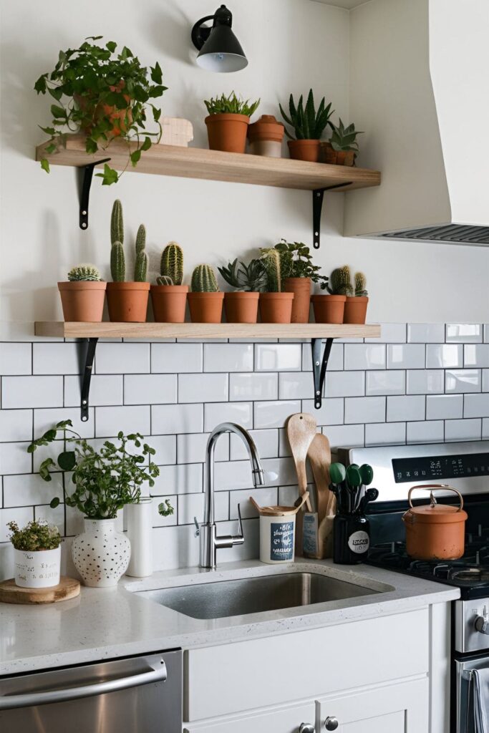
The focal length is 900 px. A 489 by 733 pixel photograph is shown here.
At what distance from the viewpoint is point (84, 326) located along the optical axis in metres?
2.19

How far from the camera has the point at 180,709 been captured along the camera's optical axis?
6.36 feet

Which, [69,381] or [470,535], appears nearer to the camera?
[69,381]

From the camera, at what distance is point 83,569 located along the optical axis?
2.31m

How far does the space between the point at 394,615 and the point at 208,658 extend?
535 mm

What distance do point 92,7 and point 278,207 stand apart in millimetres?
778

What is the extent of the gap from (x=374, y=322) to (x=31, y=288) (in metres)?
1.14

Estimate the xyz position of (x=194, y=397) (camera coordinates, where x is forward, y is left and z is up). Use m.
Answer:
(2.61, 0.14, -0.09)

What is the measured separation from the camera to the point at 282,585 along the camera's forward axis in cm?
263

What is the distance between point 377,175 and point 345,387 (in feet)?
2.20

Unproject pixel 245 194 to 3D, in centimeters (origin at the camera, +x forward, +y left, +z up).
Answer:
(269, 0, 51)

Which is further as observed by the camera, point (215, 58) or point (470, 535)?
point (470, 535)

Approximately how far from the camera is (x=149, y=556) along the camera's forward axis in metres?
2.46

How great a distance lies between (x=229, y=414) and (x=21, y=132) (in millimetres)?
977

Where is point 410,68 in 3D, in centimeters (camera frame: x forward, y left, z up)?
(257, -47, 85)

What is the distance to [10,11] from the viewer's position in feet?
7.53

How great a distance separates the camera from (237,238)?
2668 millimetres

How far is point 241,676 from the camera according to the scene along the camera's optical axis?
2.02 metres

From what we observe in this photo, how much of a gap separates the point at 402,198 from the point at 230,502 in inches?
40.4

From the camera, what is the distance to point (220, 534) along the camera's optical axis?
105 inches

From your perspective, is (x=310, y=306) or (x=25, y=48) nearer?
(x=25, y=48)
